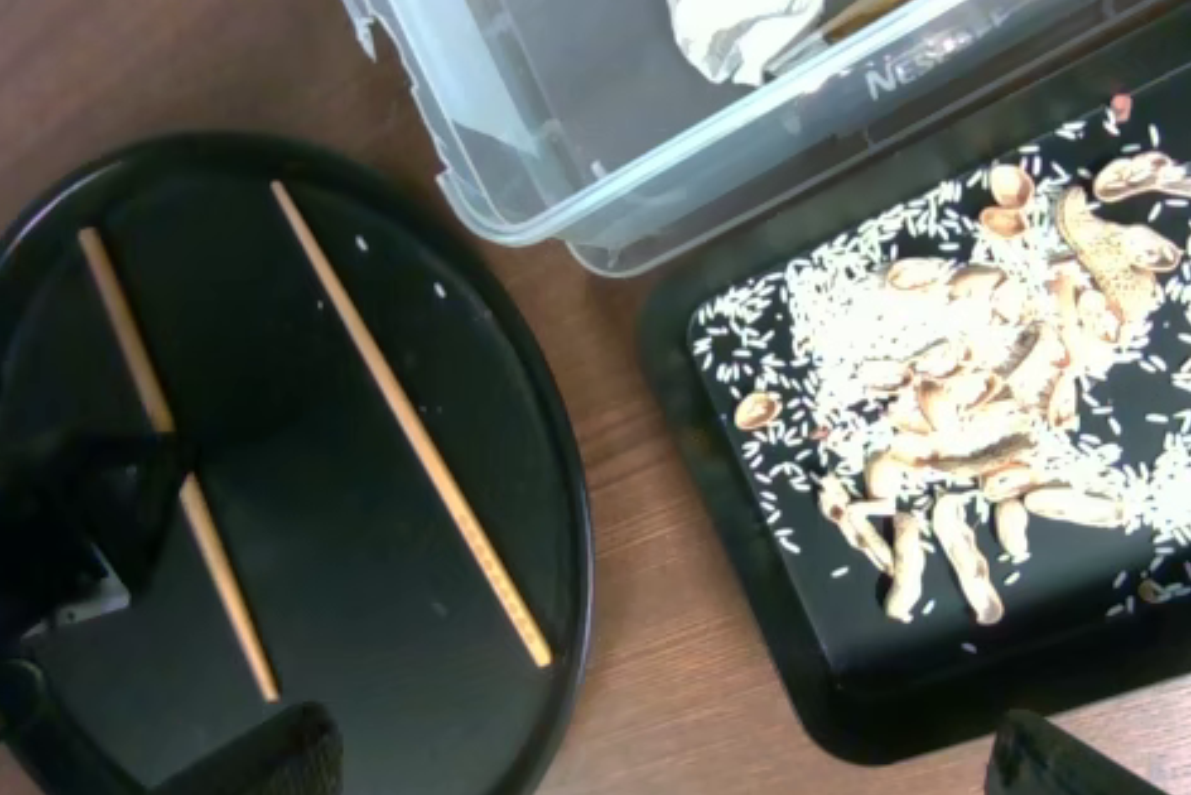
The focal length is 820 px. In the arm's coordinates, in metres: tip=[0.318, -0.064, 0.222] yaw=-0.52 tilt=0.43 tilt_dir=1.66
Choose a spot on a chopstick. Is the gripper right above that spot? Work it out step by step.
Chopstick: at (359, 334)
Going straight down, the gripper lands at: (813, 495)
Offset right in the image ~ -0.195 m
Offset up in the image ~ 0.063 m
Image right, in the arm's axes = (cos(yaw), sin(yaw)) = (cos(-0.52), sin(-0.52)) = (0.868, -0.497)
Image up, in the arm's axes = (-sin(yaw), cos(yaw)) = (0.497, 0.868)
Move = offset right * image right + offset up * image up = -0.195 * (0.868, -0.497) + 0.063 * (0.497, 0.868) = (-0.138, 0.152) m
Goal = tip + move = (0.318, -0.064) + (-0.138, 0.152) = (0.180, 0.088) m
Distance to move = sqrt((-0.138)**2 + 0.152**2) = 0.205 m
Lined up (within 0.02 m)? 0.205 >= 0.02, so no
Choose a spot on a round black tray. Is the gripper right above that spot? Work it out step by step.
Round black tray: at (389, 637)
Going straight down, the gripper lands at: (813, 495)
Offset right in the image ~ -0.189 m
Offset up in the image ~ -0.072 m
Image right, in the arm's axes = (cos(yaw), sin(yaw)) = (cos(-0.52), sin(-0.52)) = (0.868, -0.497)
Image up, in the arm's axes = (-sin(yaw), cos(yaw)) = (0.497, 0.868)
Move = offset right * image right + offset up * image up = -0.189 * (0.868, -0.497) + (-0.072) * (0.497, 0.868) = (-0.200, 0.031) m
Goal = tip + move = (0.318, -0.064) + (-0.200, 0.031) = (0.118, -0.033) m
Distance to move = sqrt((-0.200)**2 + 0.031**2) = 0.202 m
Lined up (within 0.02 m)? 0.202 >= 0.02, so no
